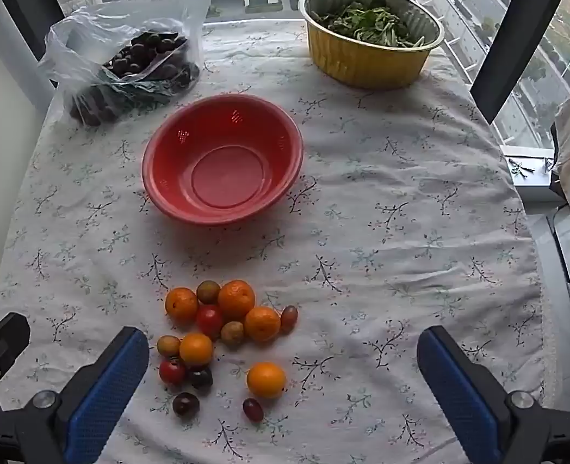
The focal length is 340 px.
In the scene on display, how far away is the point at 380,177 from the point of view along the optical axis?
0.43 metres

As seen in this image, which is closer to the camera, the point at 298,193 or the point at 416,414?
the point at 416,414

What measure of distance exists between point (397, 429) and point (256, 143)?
396 millimetres

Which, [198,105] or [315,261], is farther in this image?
[198,105]

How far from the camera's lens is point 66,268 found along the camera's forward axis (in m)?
0.38

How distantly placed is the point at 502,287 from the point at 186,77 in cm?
55.3

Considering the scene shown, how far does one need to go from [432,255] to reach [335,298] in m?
0.13

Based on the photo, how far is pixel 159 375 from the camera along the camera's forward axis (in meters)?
0.32

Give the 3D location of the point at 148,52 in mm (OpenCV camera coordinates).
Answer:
(-243, -322, 499)

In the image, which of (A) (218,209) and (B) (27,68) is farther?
(B) (27,68)

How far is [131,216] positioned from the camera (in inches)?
16.20

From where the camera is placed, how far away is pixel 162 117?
1.579 ft

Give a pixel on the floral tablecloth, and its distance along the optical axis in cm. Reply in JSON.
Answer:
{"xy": [389, 211], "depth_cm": 40.6}

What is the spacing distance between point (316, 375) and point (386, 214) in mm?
211

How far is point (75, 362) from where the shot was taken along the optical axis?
0.33m

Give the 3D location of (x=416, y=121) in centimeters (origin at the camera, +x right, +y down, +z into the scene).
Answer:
(20.1, -16.9, 46.5)

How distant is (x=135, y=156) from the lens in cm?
45.1

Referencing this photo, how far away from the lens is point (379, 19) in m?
0.47

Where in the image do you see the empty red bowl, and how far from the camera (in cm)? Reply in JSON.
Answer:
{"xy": [223, 159], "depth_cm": 44.1}
